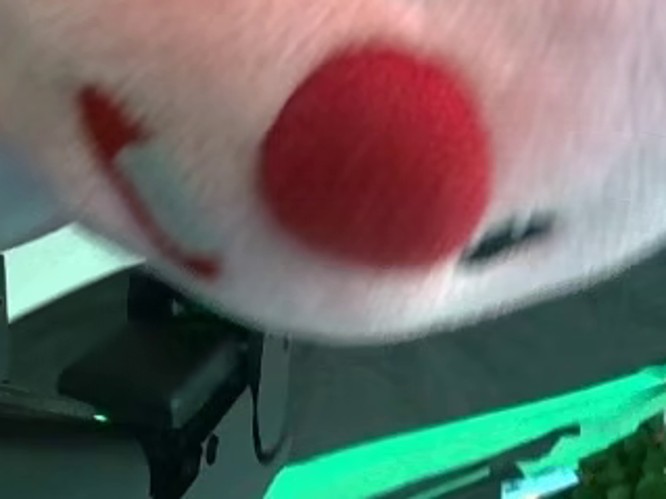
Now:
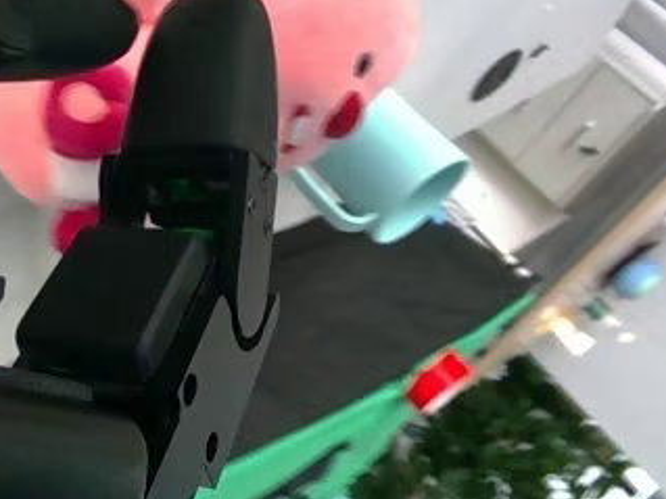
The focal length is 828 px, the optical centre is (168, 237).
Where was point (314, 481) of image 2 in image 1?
[528, 459]
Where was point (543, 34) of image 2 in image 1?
out of view
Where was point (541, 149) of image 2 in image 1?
out of view
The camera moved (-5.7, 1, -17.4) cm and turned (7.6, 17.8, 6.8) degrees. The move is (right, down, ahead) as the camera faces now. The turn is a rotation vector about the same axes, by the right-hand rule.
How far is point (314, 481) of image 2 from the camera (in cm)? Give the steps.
Match in image 1: (528, 459)
Lens distortion: small
With the camera's turn undone = (528, 459) rotated by (-7.6, -17.8, -6.8) degrees = (287, 529)
Disparity in y = 529 − 481 = 48 px
Pixels from centre = 529 − 237 = 292 px
Depth = (focal length × move down − pixels from centre × move ahead) / disparity = (828 × 1 − 292 × (-17.4)) / 48 = (828 − (-5080.8)) / 48 = 5908.8 / 48 = 123.1 cm
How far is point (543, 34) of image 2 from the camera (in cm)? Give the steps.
Match in image 1: out of view, so can't triangulate
Depth by eye ≈ 68.8 cm
